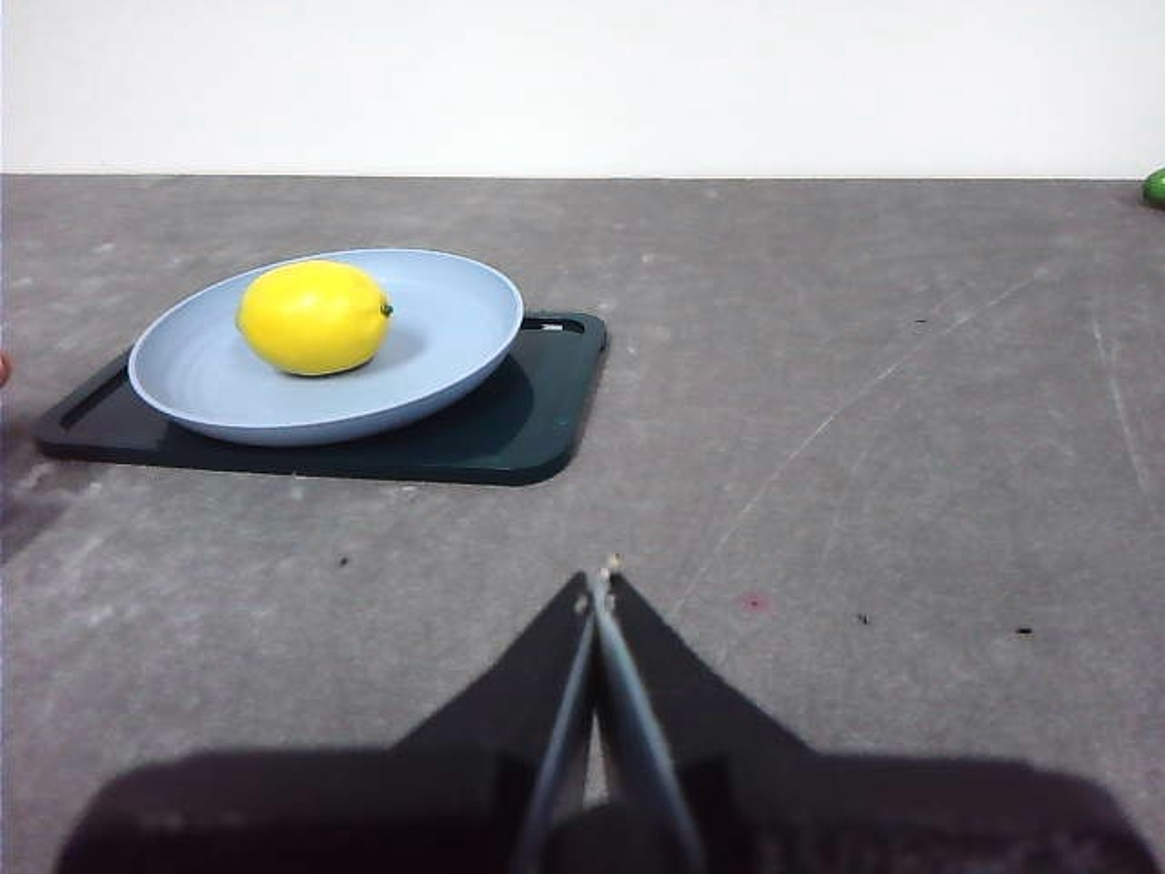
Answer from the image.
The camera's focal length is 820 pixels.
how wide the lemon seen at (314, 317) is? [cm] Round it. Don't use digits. seven centimetres
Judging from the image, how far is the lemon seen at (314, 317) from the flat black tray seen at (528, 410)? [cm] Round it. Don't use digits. eleven centimetres
